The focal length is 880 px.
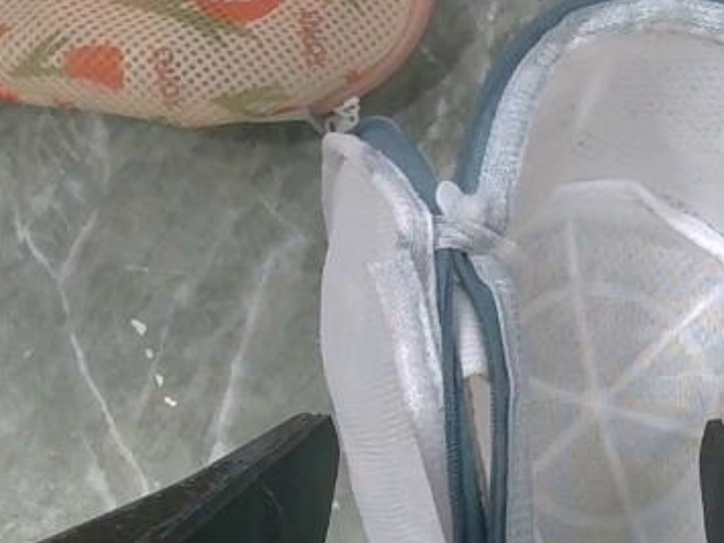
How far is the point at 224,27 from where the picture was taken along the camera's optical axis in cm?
33.1

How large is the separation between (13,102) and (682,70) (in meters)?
0.263

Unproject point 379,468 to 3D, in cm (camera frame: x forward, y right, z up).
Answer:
(19.6, 0.4, -4.4)

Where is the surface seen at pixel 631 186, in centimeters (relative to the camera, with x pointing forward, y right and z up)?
(29.1, 9.2, 3.0)

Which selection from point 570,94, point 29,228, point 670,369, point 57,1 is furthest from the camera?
point 29,228

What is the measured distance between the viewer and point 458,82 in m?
0.360

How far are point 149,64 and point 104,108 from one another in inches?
1.06

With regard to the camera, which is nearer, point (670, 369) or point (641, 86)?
point (641, 86)

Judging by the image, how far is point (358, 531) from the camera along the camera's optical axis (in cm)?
31.7

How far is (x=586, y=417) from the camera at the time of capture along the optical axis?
31.1 centimetres

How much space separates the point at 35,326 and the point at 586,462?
20.8cm

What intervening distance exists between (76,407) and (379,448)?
0.181 metres

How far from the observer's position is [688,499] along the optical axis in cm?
30.2

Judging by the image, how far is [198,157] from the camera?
14.30 inches

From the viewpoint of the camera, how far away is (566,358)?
0.315m

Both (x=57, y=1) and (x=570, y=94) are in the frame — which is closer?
(x=570, y=94)

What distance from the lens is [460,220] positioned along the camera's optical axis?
190 millimetres

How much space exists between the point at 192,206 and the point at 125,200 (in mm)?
25

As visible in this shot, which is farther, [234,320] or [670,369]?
[234,320]

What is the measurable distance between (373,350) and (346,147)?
46mm

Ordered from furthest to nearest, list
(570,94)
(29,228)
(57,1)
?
1. (29,228)
2. (57,1)
3. (570,94)

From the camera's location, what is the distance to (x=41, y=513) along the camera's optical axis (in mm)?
332

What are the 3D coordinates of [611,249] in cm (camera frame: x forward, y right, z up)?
(32.1, 9.3, 0.9)
